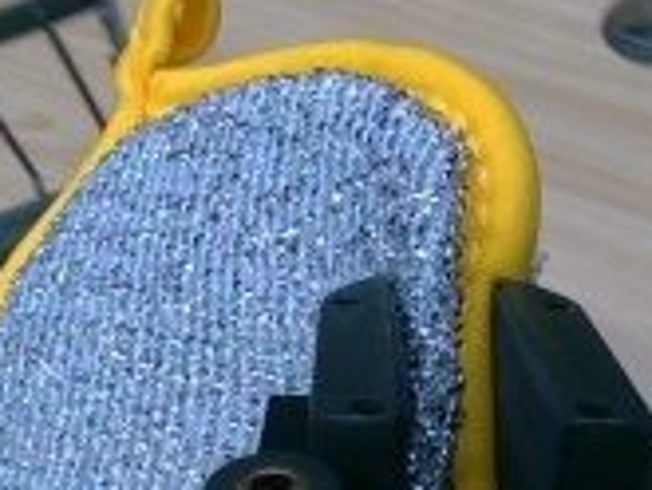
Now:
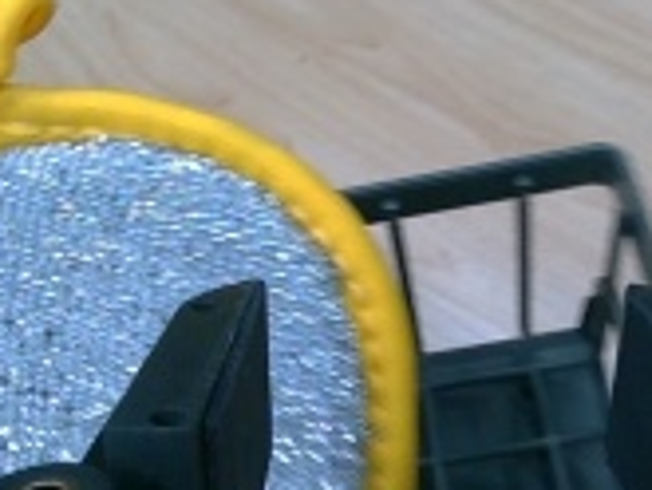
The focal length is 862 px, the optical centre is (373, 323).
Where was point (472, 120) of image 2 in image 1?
hidden
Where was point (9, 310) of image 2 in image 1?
moved
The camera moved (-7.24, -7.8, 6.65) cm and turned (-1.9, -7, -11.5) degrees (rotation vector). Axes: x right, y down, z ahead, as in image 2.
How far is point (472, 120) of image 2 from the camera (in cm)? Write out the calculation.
Match in image 1: hidden, so can't triangulate
Estimated depth: about 32.5 cm
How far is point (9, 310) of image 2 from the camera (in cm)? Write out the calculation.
Match in image 1: it moved, so can't triangulate
Estimated depth: about 15.1 cm
